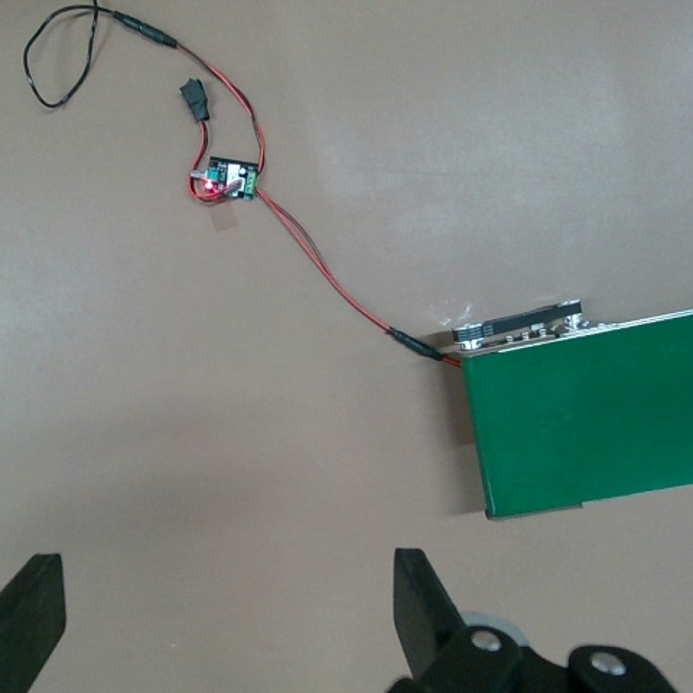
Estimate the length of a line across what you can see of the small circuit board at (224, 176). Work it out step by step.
True size: about 4.8 cm
Opposite edges: (205, 173), (254, 182)
Size in the image = sqrt((254 - 205)^2 + (182 - 173)^2) = 50 px
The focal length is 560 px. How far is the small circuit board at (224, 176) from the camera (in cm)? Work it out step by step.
Distance = focal length * true size / size in the image = 560 * 4.8 / 50 = 53.8 cm
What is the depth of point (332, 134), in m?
0.54
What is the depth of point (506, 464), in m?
0.49
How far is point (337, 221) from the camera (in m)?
0.55
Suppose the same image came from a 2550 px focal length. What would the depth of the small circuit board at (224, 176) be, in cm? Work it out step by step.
Distance = focal length * true size / size in the image = 2550 * 4.8 / 50 = 244.8 cm
